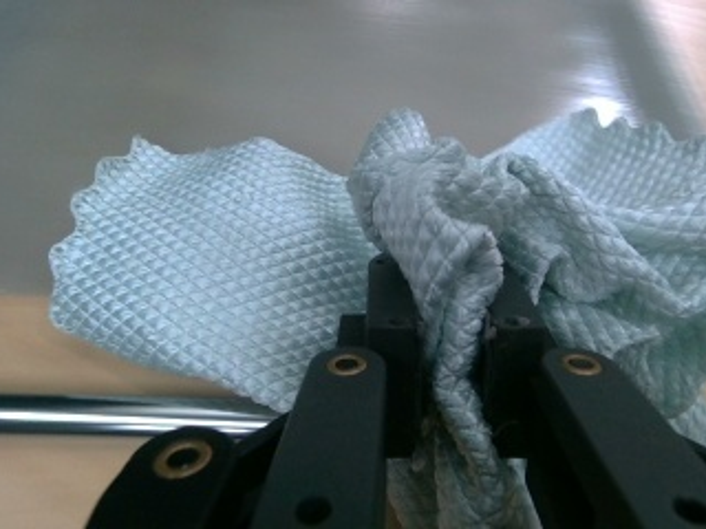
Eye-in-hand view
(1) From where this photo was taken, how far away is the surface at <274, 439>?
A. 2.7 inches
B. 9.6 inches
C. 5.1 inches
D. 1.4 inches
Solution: A. 2.7 inches
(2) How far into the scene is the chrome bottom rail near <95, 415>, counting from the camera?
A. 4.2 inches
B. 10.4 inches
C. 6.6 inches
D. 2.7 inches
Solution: A. 4.2 inches
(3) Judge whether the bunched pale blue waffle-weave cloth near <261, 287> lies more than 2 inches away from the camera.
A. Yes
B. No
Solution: A. Yes
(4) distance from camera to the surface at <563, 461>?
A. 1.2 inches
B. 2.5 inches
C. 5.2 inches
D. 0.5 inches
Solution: B. 2.5 inches
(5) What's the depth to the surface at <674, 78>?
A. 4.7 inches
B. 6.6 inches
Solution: B. 6.6 inches
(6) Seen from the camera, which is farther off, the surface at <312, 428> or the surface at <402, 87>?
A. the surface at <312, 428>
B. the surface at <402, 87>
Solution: B. the surface at <402, 87>
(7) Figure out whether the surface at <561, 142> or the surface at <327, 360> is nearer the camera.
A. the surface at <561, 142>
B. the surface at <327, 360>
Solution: B. the surface at <327, 360>
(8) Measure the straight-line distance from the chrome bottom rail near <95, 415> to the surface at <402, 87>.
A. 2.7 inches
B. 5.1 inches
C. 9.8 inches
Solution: B. 5.1 inches
